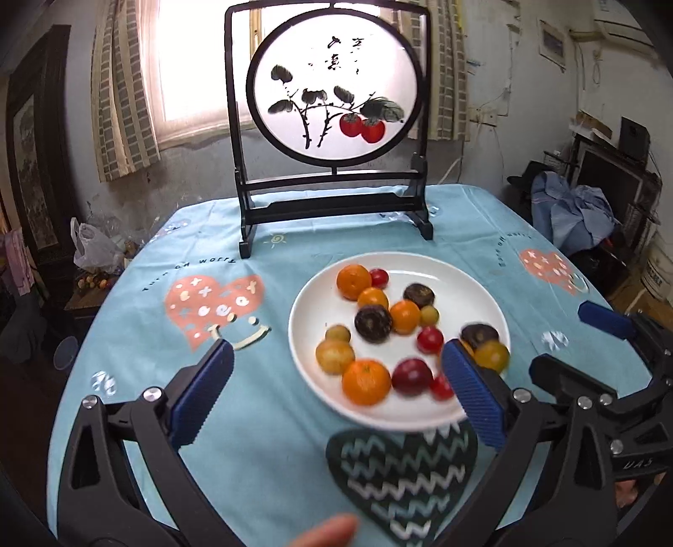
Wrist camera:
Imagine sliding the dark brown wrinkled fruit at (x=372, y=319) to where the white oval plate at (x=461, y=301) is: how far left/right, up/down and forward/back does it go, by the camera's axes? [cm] 13.1 cm right, then 1.0 cm up, then 4.9 cm forward
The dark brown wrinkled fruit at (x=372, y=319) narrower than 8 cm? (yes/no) yes
